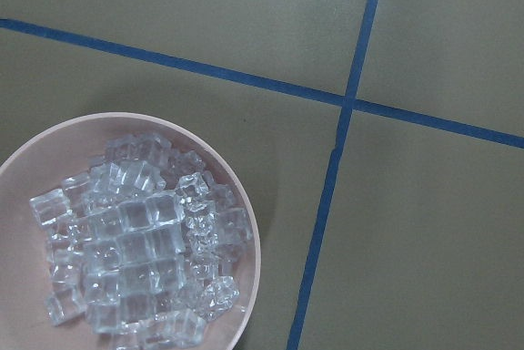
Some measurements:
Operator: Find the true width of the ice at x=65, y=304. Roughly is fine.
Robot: About 3 cm.
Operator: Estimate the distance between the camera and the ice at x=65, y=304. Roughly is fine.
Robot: It's about 33 cm away.
